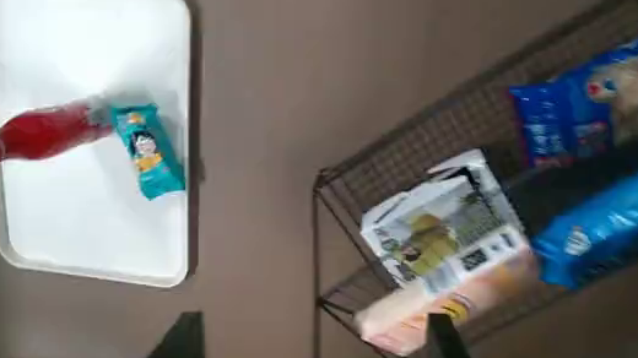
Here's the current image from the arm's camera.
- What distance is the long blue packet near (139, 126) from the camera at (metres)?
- 0.553 m.
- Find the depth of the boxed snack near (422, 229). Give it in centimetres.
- 51.9 cm.
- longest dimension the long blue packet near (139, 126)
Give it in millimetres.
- 111 mm.
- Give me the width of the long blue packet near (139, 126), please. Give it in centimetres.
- 4.7 cm.
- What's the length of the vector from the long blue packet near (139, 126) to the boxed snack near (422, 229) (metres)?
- 0.346 m.
